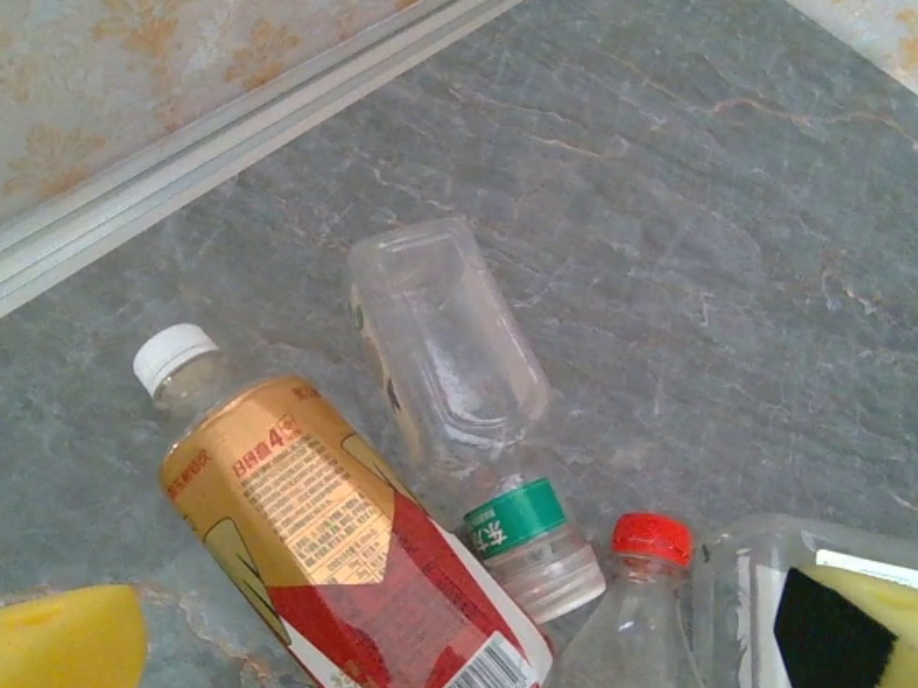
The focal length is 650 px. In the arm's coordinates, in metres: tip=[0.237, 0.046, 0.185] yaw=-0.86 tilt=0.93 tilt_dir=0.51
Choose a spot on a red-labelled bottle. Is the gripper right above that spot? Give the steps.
Red-labelled bottle: pixel (351, 585)
Where the gripper would land: (370, 643)
Error right in the image ≈ -0.006 m
Error up in the image ≈ 0.017 m
Image right, in the arm's axes = (cos(yaw), sin(yaw)) = (cos(-0.86), sin(-0.86)) = (0.652, -0.758)
Image up, in the arm's axes = (-sin(yaw), cos(yaw)) = (0.758, 0.652)
Move = error right × image right + error up × image up = -0.006 × (0.652, -0.758) + 0.017 × (0.758, 0.652) = (0.009, 0.016) m
New position = tip + move = (0.237, 0.046) + (0.009, 0.016) = (0.246, 0.062) m
Distance to move = √(0.009² + 0.016²) = 0.018 m
Lined up (within 0.02 m)? 0.018 < 0.02, so yes
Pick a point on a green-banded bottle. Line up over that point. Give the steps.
Green-banded bottle: pixel (449, 362)
Where the gripper would land: (370, 643)
Error right in the image ≈ 0.027 m
Error up in the image ≈ 0.101 m
Image right, in the arm's axes = (cos(yaw), sin(yaw)) = (cos(-0.86), sin(-0.86)) = (0.652, -0.758)
Image up, in the arm's axes = (-sin(yaw), cos(yaw)) = (0.758, 0.652)
Move = error right × image right + error up × image up = 0.027 × (0.652, -0.758) + 0.101 × (0.758, 0.652) = (0.094, 0.045) m
New position = tip + move = (0.237, 0.046) + (0.094, 0.045) = (0.331, 0.091) m
Distance to move = √(0.094² + 0.045²) = 0.104 m
Lined up already (within 0.02 m)? 0.104 ≥ 0.02, so no
